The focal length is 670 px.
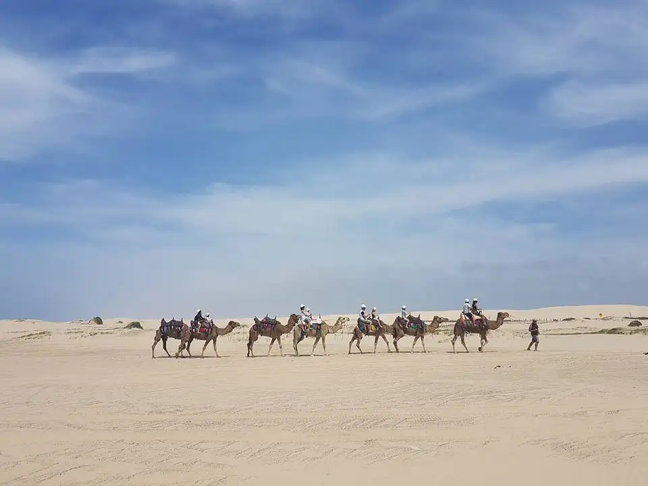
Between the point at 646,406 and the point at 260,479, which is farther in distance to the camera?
the point at 646,406

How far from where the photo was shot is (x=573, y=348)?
33625 mm

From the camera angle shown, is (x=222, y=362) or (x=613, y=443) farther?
(x=222, y=362)

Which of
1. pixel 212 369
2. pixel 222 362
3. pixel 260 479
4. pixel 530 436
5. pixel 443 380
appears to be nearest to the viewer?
pixel 260 479

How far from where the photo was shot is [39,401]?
47.5ft

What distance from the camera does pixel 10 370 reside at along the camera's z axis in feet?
74.7

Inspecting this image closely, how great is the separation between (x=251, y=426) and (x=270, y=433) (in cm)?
74

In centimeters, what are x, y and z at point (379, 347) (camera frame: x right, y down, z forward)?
(313, 590, 3775)

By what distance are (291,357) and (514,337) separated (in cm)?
1817

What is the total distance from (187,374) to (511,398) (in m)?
10.8

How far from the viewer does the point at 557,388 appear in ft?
48.2

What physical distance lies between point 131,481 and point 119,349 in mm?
31837

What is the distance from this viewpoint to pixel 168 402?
1405 cm

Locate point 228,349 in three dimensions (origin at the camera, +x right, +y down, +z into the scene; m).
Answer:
(-5.25, 5.88, 36.91)

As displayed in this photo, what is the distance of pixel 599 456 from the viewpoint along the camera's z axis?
8141mm

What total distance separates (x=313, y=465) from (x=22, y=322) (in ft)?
257

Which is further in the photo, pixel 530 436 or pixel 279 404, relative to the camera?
pixel 279 404

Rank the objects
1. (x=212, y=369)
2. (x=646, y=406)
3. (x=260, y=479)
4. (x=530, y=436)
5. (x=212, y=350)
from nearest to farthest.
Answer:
1. (x=260, y=479)
2. (x=530, y=436)
3. (x=646, y=406)
4. (x=212, y=369)
5. (x=212, y=350)

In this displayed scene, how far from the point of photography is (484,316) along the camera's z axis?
31266mm

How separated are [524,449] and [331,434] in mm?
2827

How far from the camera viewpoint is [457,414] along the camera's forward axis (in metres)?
11.5

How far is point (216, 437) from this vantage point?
9945 millimetres

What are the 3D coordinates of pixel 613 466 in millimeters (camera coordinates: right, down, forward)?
(3337, 2574, 7742)
